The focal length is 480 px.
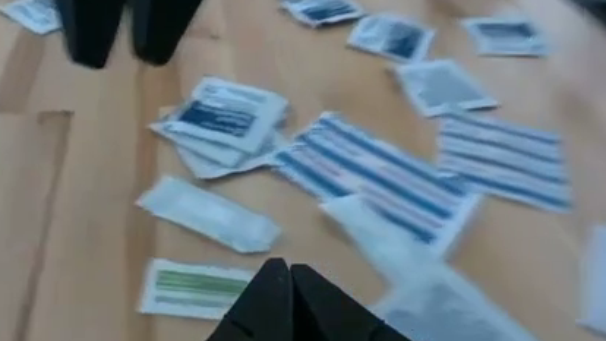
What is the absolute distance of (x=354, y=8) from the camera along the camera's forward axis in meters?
0.354

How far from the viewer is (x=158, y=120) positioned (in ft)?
0.778

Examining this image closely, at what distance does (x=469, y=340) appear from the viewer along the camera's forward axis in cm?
16.9

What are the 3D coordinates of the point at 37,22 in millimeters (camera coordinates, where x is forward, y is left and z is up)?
(294, 172, 96)

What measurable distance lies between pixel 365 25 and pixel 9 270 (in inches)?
10.42

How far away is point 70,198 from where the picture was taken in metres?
0.193

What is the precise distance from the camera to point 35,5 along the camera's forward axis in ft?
1.016

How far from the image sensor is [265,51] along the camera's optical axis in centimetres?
29.9

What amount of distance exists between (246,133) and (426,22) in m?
0.183

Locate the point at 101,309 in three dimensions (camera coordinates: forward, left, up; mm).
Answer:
(158, 71, -49)

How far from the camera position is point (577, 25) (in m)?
0.373

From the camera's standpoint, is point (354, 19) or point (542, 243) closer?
point (542, 243)

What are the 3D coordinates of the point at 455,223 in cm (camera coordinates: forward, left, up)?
(21.1, -6.5, -2.3)

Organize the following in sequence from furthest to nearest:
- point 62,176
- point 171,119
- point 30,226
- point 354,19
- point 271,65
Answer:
point 354,19
point 271,65
point 171,119
point 62,176
point 30,226

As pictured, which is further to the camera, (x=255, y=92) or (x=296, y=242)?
(x=255, y=92)

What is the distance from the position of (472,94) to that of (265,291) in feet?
0.774

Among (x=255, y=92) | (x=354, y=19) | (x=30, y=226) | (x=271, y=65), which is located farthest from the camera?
(x=354, y=19)

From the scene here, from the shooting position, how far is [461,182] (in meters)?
0.231

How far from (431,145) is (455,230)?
56 millimetres

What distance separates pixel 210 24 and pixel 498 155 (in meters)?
0.195

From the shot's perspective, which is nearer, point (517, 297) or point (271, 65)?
point (517, 297)

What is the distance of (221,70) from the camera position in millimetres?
277

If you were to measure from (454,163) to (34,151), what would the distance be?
0.659 ft
